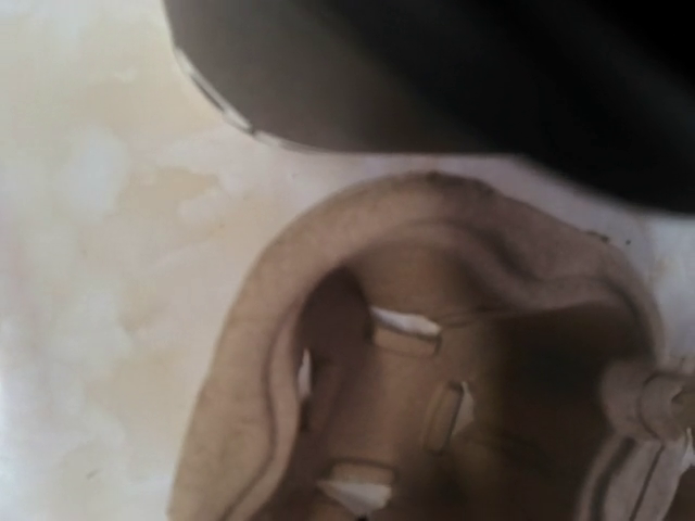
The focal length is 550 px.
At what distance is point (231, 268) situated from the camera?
4.91 inches

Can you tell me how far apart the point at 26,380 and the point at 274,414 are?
64mm

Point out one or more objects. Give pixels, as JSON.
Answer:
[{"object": "black cup", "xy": [489, 76]}]

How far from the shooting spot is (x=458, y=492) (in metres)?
0.140

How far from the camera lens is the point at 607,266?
0.351ft

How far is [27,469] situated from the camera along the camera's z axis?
11.3 cm

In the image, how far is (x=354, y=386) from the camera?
0.451ft

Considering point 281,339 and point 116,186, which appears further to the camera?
point 116,186

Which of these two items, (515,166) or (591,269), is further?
(515,166)

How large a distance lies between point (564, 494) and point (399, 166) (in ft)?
0.289

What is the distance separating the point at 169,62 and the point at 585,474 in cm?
13.3

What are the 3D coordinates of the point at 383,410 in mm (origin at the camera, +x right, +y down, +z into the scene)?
(11, 39, 141)

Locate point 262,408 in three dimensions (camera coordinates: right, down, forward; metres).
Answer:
(-0.012, 0.023, 0.085)

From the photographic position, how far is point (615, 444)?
118 mm

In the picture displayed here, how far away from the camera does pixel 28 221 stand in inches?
4.29

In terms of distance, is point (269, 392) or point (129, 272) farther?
point (129, 272)

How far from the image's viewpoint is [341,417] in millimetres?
137

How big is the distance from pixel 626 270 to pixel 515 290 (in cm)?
2.7
